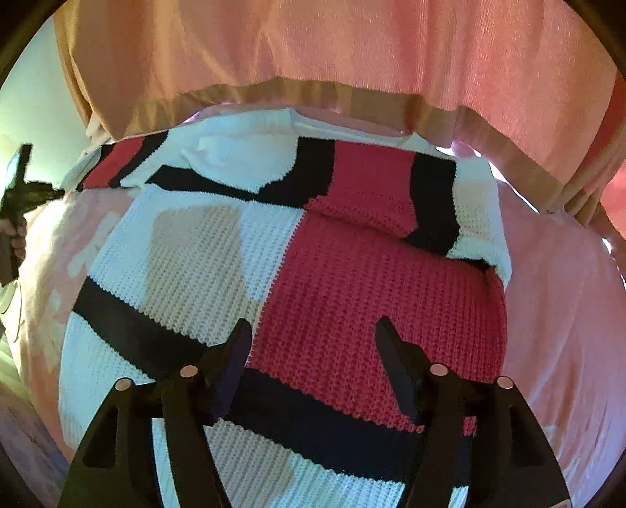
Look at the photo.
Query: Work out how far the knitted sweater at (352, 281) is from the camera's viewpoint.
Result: 18.8 centimetres
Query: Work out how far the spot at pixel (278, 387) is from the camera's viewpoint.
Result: 14.5 centimetres
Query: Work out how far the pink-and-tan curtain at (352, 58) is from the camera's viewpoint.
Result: 24.4 centimetres
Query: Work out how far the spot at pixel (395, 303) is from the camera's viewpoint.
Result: 17.7 centimetres
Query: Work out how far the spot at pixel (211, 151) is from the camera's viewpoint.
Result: 26.9 centimetres
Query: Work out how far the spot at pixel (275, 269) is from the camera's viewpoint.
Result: 19.4 centimetres
